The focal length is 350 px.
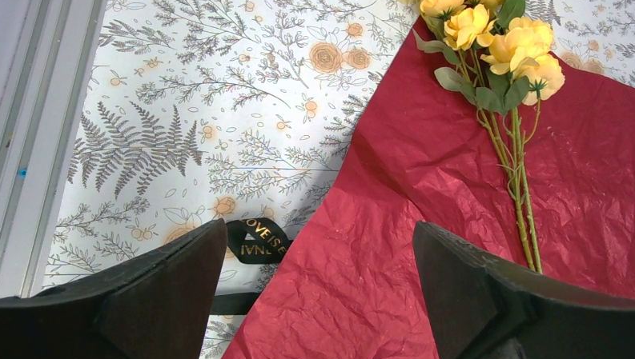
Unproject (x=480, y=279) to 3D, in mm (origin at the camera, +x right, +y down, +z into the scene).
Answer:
(41, 25, 85)

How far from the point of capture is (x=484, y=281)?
8.3 centimetres

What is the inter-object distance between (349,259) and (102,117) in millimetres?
289

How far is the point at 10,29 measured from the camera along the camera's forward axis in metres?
0.37

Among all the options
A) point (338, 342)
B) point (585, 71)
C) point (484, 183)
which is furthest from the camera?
point (585, 71)

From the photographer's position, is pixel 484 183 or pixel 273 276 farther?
pixel 484 183

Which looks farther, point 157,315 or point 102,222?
point 102,222

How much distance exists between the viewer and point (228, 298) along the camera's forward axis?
33.1 centimetres

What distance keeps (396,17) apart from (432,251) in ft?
1.32

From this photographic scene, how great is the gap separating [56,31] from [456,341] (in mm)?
471

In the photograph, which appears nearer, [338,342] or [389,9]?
[338,342]

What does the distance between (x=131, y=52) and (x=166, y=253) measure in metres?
0.35

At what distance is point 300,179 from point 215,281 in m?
0.24

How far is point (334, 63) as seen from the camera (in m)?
0.41

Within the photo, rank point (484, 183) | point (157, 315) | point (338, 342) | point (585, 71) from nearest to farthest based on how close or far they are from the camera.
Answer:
point (157, 315) < point (338, 342) < point (484, 183) < point (585, 71)

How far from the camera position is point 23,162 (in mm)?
346

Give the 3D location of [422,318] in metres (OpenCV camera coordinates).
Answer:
(0.113, 0.150, 0.363)

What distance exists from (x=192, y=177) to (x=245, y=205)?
0.06 meters

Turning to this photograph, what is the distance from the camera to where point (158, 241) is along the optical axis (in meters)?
0.34

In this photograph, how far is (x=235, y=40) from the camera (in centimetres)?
39.4

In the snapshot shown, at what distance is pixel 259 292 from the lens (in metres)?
0.34

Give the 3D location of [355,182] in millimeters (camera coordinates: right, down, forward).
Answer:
(38, 3, 346)

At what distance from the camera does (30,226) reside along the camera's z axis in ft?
1.10
